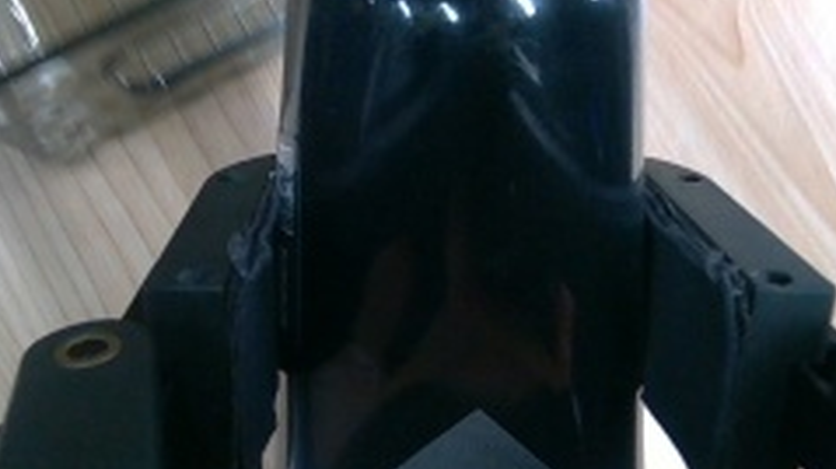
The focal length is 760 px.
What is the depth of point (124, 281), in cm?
21.8
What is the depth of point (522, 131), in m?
0.080
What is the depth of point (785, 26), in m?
0.245
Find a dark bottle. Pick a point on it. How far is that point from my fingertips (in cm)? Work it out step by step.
Where the fingertips would meet: pixel (446, 229), depth ≈ 11.2 cm
Dark bottle: pixel (463, 127), depth ≈ 8.0 cm
Ahead = object depth - fingertip depth = 8.0 - 11.2 = -3.2 cm
Right of the fingertips ≈ -0.1 cm
Down from the fingertips ≈ -1.3 cm
Total distance = √(ahead² + right² + down²) = √((-3.2)² + (-0.1)² + (-1.3)²) = 3.5 cm
